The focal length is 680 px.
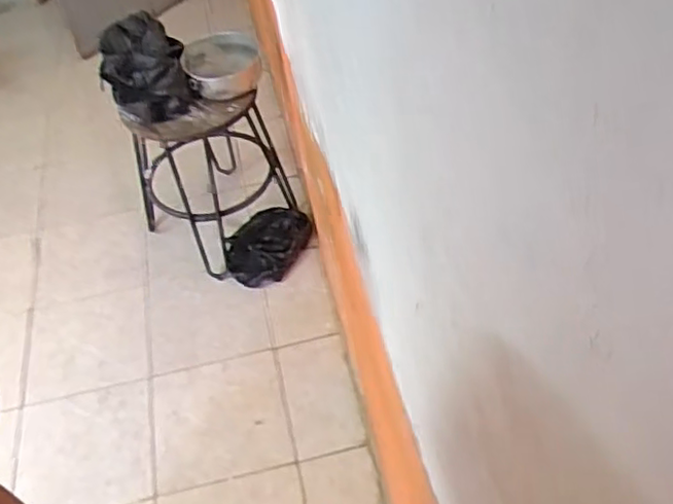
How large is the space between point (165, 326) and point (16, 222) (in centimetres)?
71.0

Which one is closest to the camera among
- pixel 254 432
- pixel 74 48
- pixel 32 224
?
pixel 254 432

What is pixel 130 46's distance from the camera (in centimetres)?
153.9

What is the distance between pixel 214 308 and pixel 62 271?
516mm

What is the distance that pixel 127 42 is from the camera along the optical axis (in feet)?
5.054

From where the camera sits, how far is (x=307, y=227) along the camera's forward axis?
195.8 cm

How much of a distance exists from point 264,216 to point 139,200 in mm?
399

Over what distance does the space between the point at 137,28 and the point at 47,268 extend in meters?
0.818

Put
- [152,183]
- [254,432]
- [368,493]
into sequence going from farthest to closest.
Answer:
[152,183] → [254,432] → [368,493]

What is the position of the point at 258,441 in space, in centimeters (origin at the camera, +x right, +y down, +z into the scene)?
(-17.6, 43.0, 155.1)

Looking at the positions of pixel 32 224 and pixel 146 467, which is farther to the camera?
pixel 32 224

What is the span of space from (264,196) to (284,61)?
1.359 feet

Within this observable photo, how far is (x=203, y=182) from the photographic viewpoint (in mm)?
2161

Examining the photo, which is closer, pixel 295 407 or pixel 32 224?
pixel 295 407

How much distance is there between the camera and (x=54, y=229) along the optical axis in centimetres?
208.9

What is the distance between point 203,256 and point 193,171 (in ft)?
1.215

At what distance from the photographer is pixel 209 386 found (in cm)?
169.1

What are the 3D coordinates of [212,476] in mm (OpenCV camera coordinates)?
(-272, 494, 1503)

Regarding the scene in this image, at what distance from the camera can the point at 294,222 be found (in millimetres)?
1940

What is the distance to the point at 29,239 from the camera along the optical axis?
2.091 m

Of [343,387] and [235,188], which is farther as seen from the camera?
[235,188]

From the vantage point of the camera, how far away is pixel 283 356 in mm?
1692

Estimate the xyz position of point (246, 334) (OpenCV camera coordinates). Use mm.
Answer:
(-233, 214, 1772)
